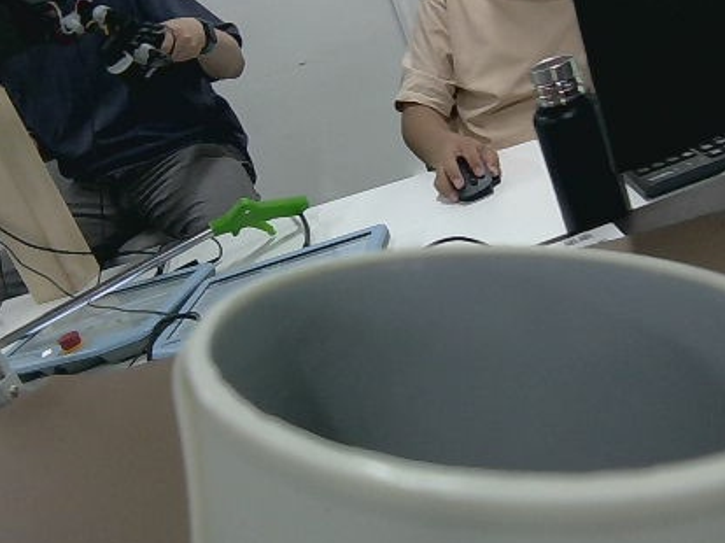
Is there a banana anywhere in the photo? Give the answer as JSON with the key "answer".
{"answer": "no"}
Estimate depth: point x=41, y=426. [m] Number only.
0.778
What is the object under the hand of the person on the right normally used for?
It is a computer mouse, used to move a pointer and click on things on a screen.
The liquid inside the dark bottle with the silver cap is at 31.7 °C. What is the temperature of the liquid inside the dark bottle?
The liquid inside the dark bottle is at 31.7 °C.
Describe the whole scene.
A large, pale, round, open-topped container fills the foreground, with a white table behind it. On the table are a green-handled tool with a long metal rod, blue-framed panels, a dark bottle with a silver cap, and a keyboard beside a dark screen. Two people are partly visible at the back, one in dark clothes wearing a device on the hand and one in a beige shirt using a mouse.
